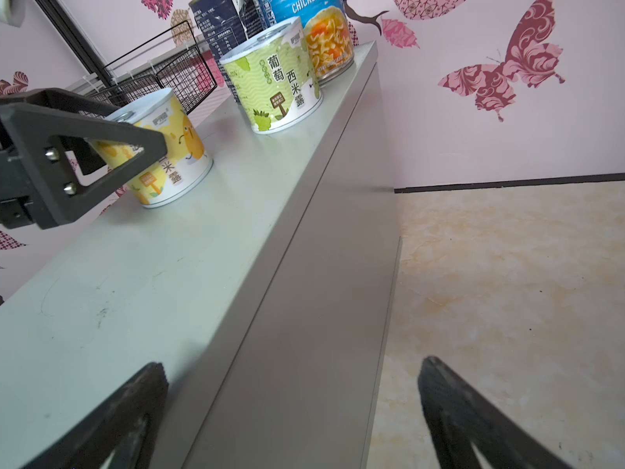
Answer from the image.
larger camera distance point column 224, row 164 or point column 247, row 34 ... point column 247, row 34
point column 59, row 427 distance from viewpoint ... 10 cm
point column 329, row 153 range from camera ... 21 cm
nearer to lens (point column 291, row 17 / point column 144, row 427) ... point column 144, row 427
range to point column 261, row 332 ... 14 cm
